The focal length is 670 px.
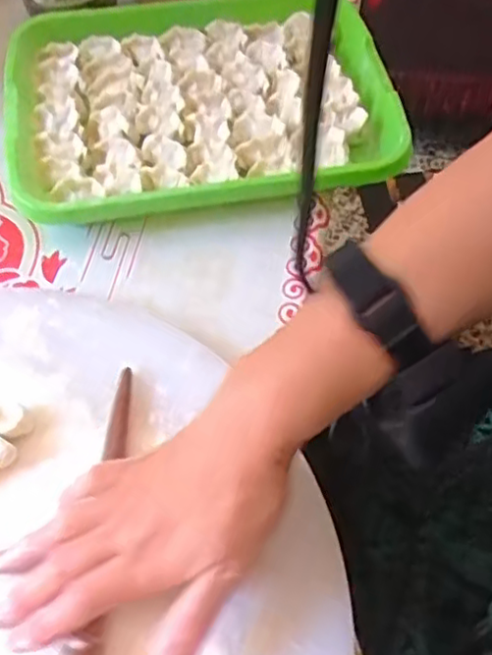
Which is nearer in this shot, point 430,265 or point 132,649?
point 430,265

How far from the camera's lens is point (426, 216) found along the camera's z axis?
309mm

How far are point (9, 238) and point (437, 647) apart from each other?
1.399ft

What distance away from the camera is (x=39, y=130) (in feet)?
1.855

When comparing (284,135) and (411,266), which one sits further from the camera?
(284,135)

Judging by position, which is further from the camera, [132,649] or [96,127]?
[96,127]

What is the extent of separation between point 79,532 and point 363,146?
0.389 meters

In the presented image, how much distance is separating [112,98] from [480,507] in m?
0.429

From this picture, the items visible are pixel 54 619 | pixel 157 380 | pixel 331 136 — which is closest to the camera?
pixel 54 619

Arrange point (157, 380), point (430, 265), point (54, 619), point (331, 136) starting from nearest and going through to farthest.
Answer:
point (430, 265)
point (54, 619)
point (157, 380)
point (331, 136)

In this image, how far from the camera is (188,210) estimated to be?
514 mm

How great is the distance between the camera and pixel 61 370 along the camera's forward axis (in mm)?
449

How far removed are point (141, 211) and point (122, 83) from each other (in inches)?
5.80

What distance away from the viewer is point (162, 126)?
1.844ft

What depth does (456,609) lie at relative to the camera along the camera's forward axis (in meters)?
0.446

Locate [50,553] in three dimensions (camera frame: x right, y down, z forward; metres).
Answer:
(-0.103, 0.120, 0.360)

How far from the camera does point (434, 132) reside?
154.9cm

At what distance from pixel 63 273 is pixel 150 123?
0.156 metres

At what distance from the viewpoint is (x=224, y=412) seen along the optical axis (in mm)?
340

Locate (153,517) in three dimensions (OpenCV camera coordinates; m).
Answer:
(-0.047, 0.096, 0.343)

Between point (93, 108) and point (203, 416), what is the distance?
335 mm

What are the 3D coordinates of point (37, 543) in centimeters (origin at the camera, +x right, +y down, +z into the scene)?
(-11.2, 11.6, 36.7)

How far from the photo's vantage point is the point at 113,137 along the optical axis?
0.548 m
